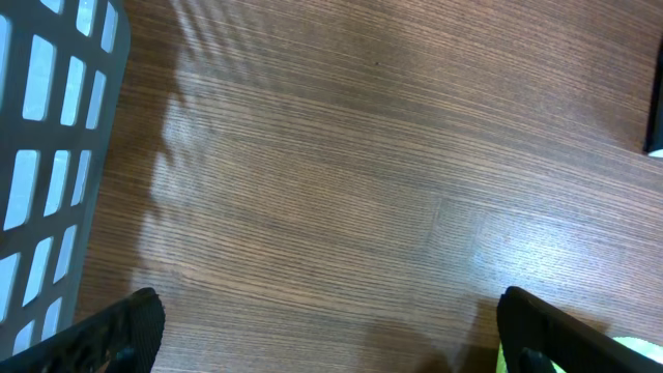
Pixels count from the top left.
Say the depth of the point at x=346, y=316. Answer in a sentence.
The camera is 9.4 inches from the point at x=346, y=316.
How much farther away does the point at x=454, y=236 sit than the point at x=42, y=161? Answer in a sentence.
The point at x=454, y=236 is 4.4 inches farther back.
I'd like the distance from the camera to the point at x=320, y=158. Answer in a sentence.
It's roughly 8.9 inches from the lens.
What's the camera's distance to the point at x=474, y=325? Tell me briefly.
10.1 inches or so.
